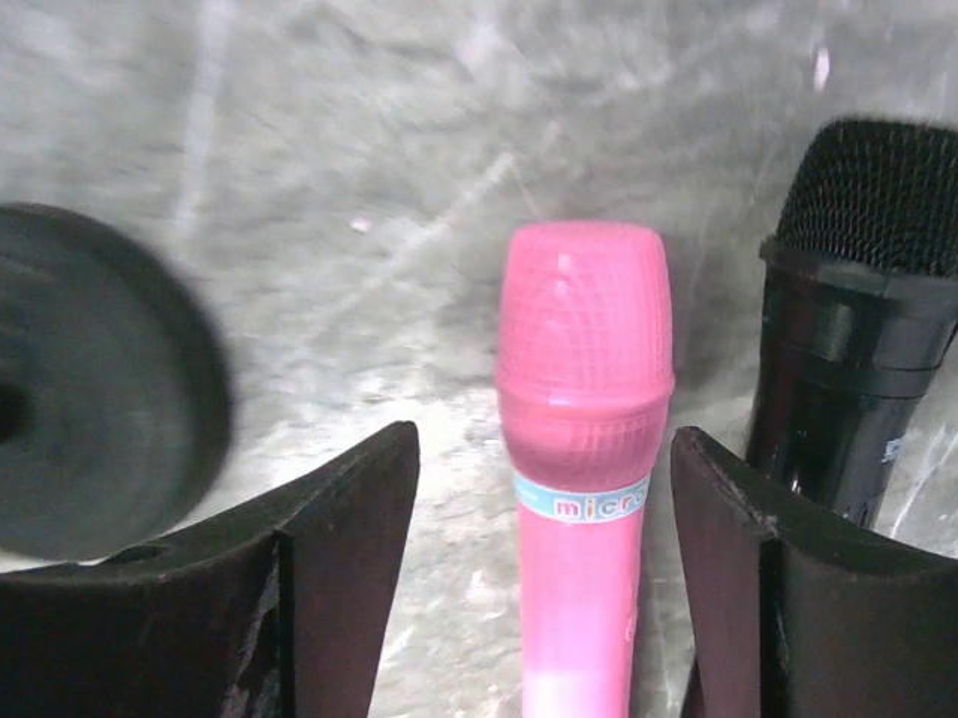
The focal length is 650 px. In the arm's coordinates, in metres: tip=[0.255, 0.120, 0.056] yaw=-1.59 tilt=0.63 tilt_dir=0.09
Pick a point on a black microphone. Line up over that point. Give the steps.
Black microphone: pixel (876, 284)
Where the gripper would land: (545, 437)
Error right in the image ~ 0.068 m
Error up in the image ~ 0.036 m
Image right, in the arm's axes = (cos(yaw), sin(yaw)) = (cos(-1.59), sin(-1.59)) = (-0.019, -1.000)
Image up, in the arm's axes = (-sin(yaw), cos(yaw)) = (1.000, -0.019)
Move = error right * image right + error up * image up = 0.068 * (-0.019, -1.000) + 0.036 * (1.000, -0.019) = (0.035, -0.069) m
New position = tip + move = (0.255, 0.120) + (0.035, -0.069) = (0.290, 0.051) m
Length of the move = sqrt(0.035**2 + (-0.069)**2) = 0.077 m
Lined up before moving (within 0.02 m)? 0.077 >= 0.02, so no
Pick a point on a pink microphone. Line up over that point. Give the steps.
Pink microphone: pixel (583, 374)
Where the gripper would land: (545, 437)
Error right in the image ~ 0.009 m
Error up in the image ~ 0.015 m
Image right, in the arm's axes = (cos(yaw), sin(yaw)) = (cos(-1.59), sin(-1.59)) = (-0.019, -1.000)
Image up, in the arm's axes = (-sin(yaw), cos(yaw)) = (1.000, -0.019)
Move = error right * image right + error up * image up = 0.009 * (-0.019, -1.000) + 0.015 * (1.000, -0.019) = (0.015, -0.009) m
New position = tip + move = (0.255, 0.120) + (0.015, -0.009) = (0.270, 0.111) m
Length of the move = sqrt(0.015**2 + (-0.009)**2) = 0.017 m
Lined up before moving (within 0.02 m)? 0.017 < 0.02, so yes
